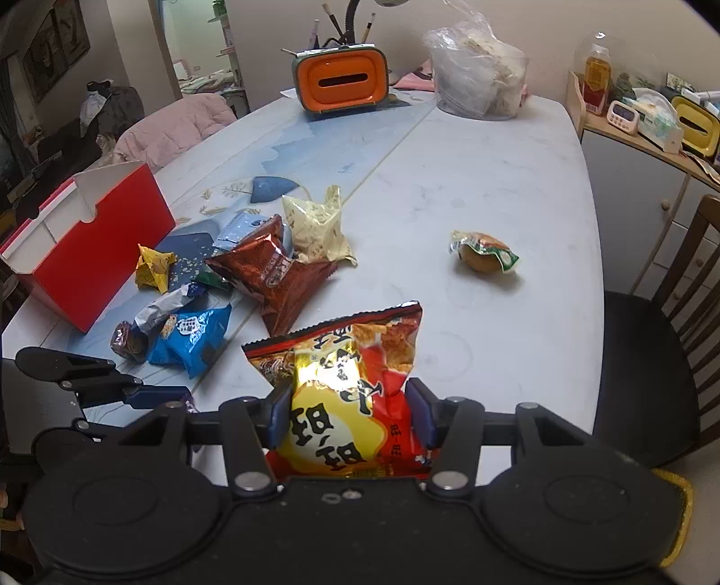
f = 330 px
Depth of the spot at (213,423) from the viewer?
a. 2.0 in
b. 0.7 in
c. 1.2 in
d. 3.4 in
d. 3.4 in

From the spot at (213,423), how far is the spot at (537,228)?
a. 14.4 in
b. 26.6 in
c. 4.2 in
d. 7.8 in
a. 14.4 in

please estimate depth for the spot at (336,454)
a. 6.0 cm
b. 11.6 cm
b. 11.6 cm

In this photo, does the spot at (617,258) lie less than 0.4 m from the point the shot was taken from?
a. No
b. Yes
a. No

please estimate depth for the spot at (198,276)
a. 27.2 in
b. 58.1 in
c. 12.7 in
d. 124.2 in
c. 12.7 in

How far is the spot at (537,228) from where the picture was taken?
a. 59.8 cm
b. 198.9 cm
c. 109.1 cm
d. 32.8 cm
d. 32.8 cm

